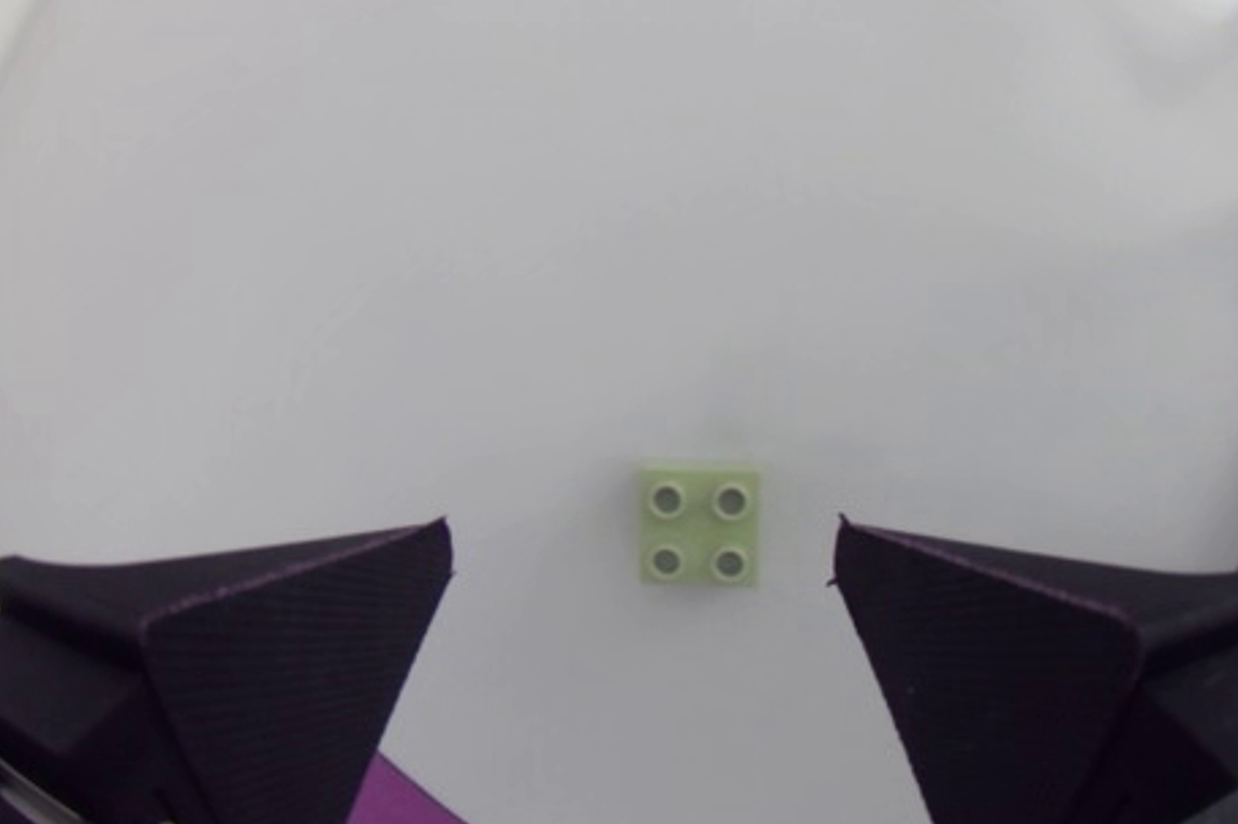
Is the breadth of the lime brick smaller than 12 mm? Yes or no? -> no
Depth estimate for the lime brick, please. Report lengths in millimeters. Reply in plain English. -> 152 mm from the camera.
